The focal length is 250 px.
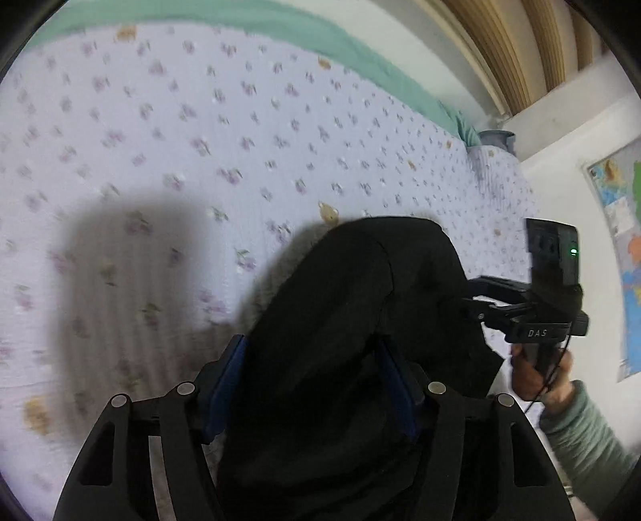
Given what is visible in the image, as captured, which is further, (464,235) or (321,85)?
(464,235)

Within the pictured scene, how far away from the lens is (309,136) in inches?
8.38

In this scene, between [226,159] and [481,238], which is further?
[481,238]

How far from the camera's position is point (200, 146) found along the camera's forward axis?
14.8 centimetres

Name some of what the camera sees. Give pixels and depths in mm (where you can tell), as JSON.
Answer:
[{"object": "black hooded garment", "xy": [361, 305]}, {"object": "green edge strip", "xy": [361, 52]}, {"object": "floral bedspread", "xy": [180, 140], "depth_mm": 139}, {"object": "grey-green sleeve", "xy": [589, 441]}, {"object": "wall map", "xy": [621, 249]}]

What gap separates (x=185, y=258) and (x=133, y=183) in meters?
0.06

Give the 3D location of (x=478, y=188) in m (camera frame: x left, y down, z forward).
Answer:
(-0.396, -0.205, 0.490)

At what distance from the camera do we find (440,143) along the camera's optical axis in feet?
1.34

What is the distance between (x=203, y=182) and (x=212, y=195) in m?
0.01

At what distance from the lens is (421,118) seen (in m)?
0.39

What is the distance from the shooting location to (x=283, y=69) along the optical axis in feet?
0.69

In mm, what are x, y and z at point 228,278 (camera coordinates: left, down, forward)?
(54, 4, 145)

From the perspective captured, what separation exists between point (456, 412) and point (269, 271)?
0.447 ft

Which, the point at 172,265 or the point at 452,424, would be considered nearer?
the point at 452,424

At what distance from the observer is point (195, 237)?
13.8cm

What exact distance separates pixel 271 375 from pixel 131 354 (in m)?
0.08

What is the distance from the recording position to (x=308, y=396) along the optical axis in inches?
4.62

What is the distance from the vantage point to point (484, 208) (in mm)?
480
